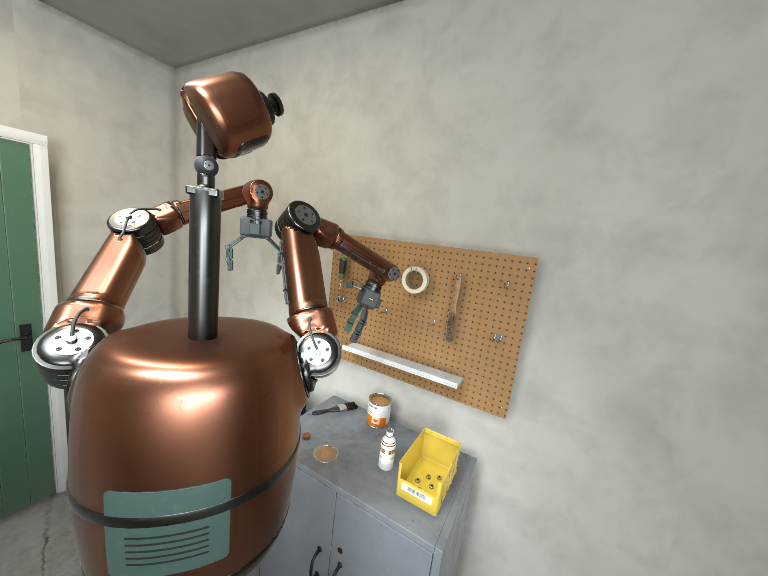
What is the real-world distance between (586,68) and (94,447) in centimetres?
151.4

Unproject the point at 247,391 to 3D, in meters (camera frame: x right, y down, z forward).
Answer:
(-0.234, 0.178, 0.512)

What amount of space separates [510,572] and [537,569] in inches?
4.55

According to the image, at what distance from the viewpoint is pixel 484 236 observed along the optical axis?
3.742ft

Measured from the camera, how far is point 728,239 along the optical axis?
0.826m

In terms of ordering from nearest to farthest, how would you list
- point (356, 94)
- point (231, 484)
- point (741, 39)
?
point (231, 484) → point (741, 39) → point (356, 94)

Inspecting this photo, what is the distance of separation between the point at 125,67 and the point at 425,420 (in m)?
2.644

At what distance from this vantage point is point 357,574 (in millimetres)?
1003

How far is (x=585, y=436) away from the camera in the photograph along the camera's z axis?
1.036 meters

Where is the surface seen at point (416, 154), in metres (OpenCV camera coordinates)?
(0.136, -0.557, 1.243)

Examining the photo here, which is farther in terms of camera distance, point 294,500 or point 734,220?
point 294,500

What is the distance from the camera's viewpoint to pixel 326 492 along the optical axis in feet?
3.411

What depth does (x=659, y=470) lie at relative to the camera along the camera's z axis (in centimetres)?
94.5

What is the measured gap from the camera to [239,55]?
1705mm

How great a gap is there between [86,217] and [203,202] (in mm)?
1926

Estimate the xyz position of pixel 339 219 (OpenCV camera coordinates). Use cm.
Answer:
(-21.9, -33.7, 146.5)

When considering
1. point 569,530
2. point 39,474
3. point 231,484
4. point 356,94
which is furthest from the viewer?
point 39,474

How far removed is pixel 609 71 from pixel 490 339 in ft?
3.075

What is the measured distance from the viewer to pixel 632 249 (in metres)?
0.929

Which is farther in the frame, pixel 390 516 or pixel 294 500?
pixel 294 500

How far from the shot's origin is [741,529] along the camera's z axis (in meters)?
0.865

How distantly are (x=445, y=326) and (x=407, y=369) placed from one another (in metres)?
0.235

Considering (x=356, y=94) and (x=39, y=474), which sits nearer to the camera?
(x=356, y=94)
